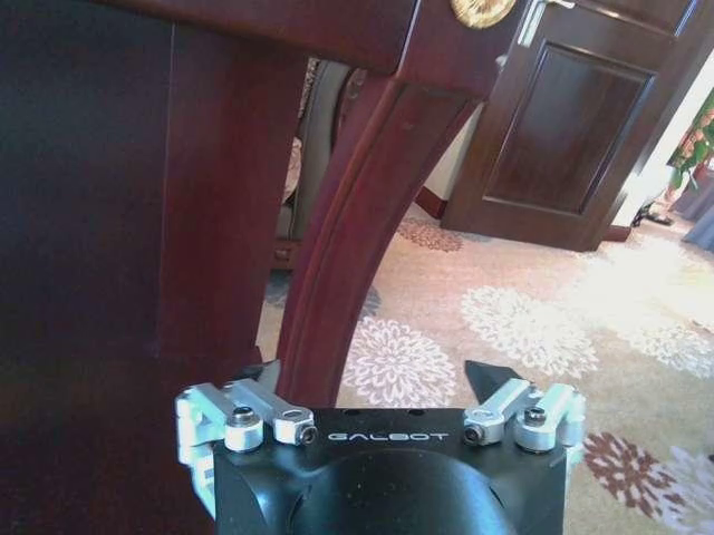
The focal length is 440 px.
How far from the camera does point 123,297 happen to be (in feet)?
2.323

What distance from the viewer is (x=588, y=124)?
5.844 feet

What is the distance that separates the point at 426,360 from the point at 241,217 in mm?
617

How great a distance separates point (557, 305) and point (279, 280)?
969mm

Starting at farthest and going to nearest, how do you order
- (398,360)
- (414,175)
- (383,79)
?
1. (398,360)
2. (414,175)
3. (383,79)

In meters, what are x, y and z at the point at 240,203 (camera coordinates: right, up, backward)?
(-0.176, 0.106, -0.684)

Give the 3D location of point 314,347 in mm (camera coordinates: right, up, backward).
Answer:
(-35, -69, -396)

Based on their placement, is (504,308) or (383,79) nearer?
(383,79)

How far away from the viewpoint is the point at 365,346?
107.9 centimetres

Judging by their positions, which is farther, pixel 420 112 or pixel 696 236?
pixel 696 236

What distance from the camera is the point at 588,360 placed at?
1.270 metres

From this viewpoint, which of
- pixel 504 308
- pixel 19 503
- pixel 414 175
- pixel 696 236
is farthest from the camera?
pixel 696 236

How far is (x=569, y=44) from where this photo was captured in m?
1.606

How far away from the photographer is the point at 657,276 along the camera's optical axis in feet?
6.698

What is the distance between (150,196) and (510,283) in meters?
1.297

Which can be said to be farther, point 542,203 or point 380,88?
point 542,203

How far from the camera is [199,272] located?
72.6cm

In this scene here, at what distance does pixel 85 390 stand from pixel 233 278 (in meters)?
0.295

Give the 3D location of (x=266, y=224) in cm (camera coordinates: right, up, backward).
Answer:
(-14.2, 7.6, -71.9)

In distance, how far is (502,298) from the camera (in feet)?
4.817

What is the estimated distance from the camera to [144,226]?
0.659 meters

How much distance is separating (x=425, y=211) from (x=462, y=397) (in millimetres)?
1193

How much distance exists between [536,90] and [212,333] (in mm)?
1540
